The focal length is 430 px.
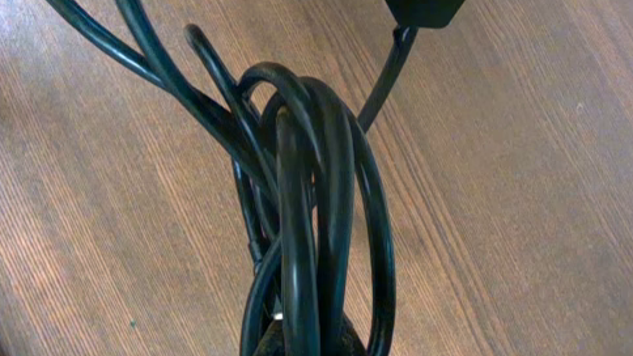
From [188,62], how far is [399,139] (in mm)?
192

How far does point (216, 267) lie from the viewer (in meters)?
0.327

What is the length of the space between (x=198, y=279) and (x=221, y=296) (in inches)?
0.87

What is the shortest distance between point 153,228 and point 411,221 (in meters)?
0.211

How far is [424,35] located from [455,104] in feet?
0.238

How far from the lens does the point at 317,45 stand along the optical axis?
385 millimetres

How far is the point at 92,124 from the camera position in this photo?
331 mm

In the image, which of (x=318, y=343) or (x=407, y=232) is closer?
(x=318, y=343)

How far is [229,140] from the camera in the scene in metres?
0.125

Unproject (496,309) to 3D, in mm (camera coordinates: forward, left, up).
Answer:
(366, -158, -116)

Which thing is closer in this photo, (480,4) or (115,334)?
(115,334)

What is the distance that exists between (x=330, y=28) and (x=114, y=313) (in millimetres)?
296

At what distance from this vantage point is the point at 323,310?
8.0 centimetres

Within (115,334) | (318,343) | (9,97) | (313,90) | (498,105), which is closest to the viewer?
(318,343)

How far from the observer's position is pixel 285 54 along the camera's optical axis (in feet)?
1.236

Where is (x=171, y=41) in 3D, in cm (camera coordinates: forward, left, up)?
(35.8, 12.0, 11.3)

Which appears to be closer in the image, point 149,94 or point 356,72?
point 149,94

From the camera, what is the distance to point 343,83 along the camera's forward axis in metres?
0.382

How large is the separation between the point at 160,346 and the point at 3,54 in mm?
252

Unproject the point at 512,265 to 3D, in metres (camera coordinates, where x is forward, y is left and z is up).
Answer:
(0.378, -0.177, -0.079)

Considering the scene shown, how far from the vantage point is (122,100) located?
0.340 metres

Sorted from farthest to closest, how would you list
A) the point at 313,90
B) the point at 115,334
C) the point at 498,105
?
the point at 498,105, the point at 115,334, the point at 313,90

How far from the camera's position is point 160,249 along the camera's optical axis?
322 millimetres
